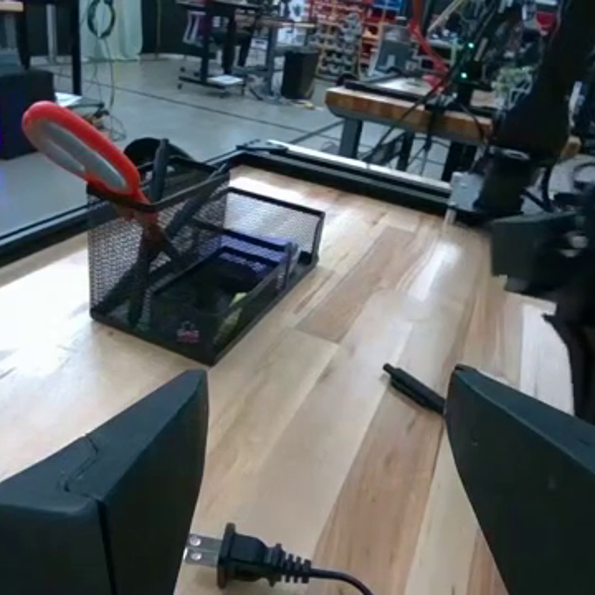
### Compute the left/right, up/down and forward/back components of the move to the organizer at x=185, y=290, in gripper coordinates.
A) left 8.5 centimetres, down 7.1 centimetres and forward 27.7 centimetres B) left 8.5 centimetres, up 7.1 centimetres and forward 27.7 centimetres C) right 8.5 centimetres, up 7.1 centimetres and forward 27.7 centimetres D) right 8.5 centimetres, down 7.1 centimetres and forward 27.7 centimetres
A)

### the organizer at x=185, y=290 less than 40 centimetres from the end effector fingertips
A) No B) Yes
B)

